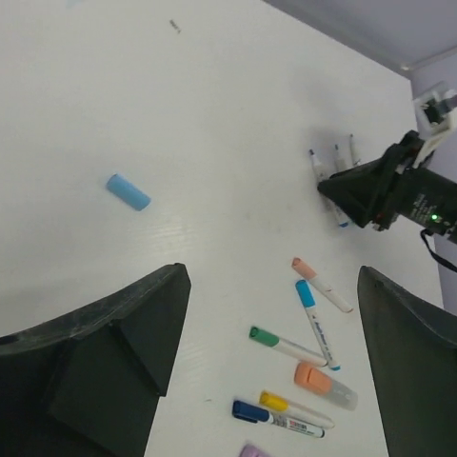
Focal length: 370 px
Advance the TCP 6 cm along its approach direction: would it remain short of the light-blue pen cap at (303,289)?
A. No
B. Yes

B

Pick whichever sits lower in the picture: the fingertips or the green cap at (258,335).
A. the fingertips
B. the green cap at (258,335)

B

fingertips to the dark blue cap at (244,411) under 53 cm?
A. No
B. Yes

B

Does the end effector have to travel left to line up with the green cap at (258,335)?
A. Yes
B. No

A

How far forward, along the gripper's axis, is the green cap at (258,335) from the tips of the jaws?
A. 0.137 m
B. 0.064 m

B

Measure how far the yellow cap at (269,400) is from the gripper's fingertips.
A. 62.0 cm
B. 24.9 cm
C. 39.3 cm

B

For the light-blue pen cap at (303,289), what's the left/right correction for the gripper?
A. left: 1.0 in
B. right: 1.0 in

B

